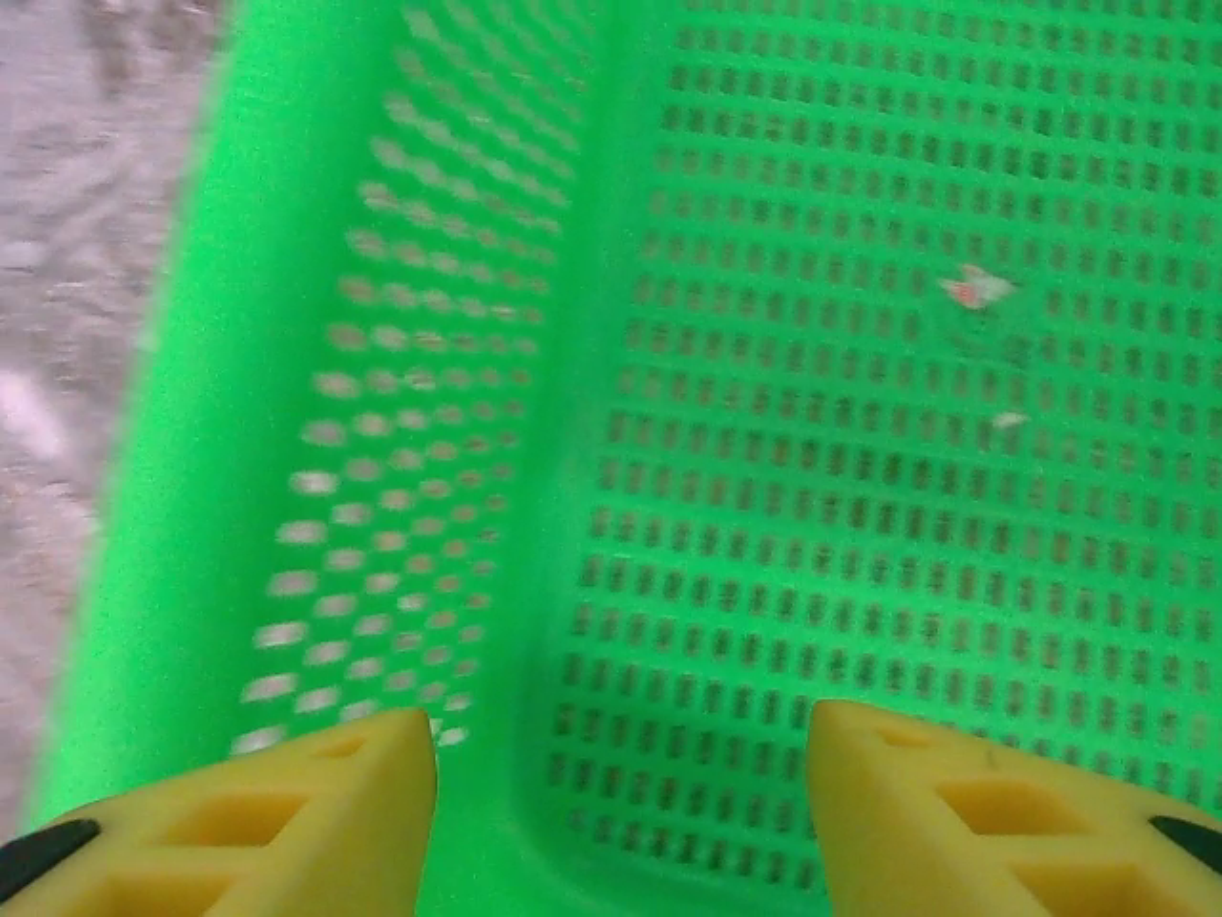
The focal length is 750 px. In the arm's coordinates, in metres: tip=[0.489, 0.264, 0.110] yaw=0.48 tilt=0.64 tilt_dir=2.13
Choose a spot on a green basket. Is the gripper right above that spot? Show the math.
Green basket: at (646, 377)
Spot straight below the gripper: (642, 678)
Gap right in the picture ≈ 0.003 m
Gap up in the picture ≈ 0.073 m
Picture right, in the arm's axes = (cos(yaw), sin(yaw)) = (cos(0.48), sin(0.48)) = (0.887, 0.462)
Picture up, in the arm's axes = (-sin(yaw), cos(yaw)) = (-0.462, 0.887)
Move = gap right × picture right + gap up × picture up = 0.003 × (0.887, 0.462) + 0.073 × (-0.462, 0.887) = (-0.031, 0.066) m
New position = tip + move = (0.489, 0.264) + (-0.031, 0.066) = (0.458, 0.330) m
Distance to move = √((-0.031)² + 0.066²) = 0.073 m
Lined up (within 0.02 m)? 0.073 ≥ 0.02, so no
